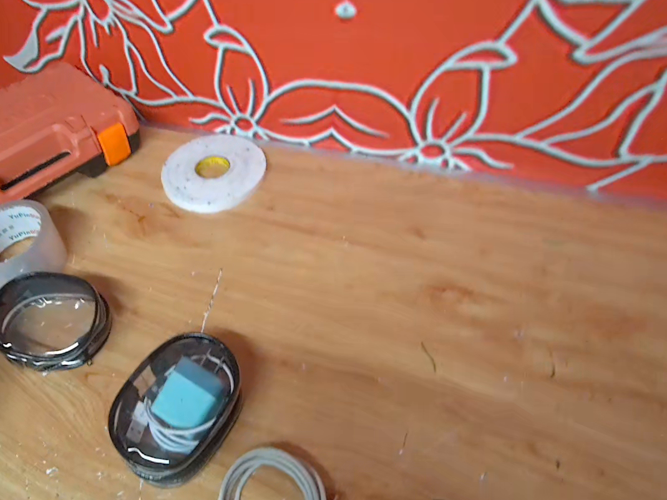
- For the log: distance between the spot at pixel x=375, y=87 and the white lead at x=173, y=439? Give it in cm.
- 41.1 cm
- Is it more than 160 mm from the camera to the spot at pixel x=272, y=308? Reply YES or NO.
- YES
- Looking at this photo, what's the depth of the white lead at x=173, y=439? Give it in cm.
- 26.0 cm
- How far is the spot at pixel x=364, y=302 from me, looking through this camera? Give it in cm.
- 39.2 cm
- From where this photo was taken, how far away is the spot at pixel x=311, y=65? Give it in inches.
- 20.0 in
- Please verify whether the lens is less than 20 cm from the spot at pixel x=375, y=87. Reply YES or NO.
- NO
